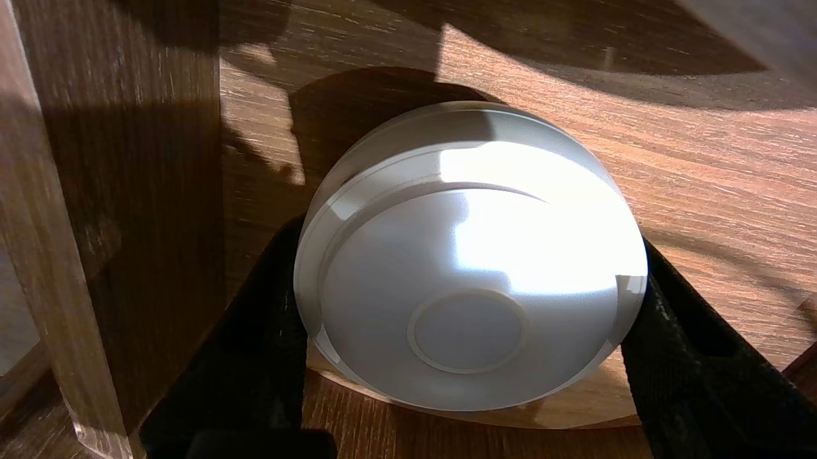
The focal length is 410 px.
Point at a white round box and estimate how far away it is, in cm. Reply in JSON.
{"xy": [472, 259], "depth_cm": 7.5}
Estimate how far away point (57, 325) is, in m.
0.087
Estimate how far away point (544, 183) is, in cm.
7.3
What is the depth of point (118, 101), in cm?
8.0
